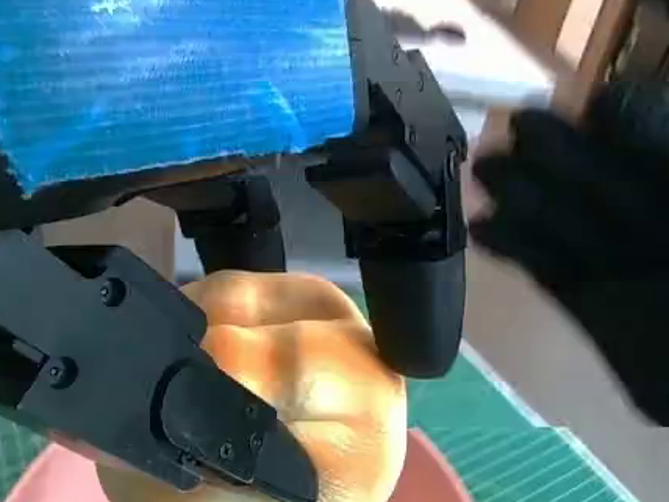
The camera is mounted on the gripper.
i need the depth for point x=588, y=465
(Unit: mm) Roughly 435 millimetres from the viewpoint.
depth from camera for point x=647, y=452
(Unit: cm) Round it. It's roughly 147 centimetres from the lens.
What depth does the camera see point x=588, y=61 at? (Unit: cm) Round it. Somewhere near 320 centimetres.
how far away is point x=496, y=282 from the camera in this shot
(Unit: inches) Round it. Somewhere near 77 inches.
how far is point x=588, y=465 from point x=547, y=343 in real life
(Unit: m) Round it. My estimate is 1.39 metres.
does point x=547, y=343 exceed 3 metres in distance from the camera no
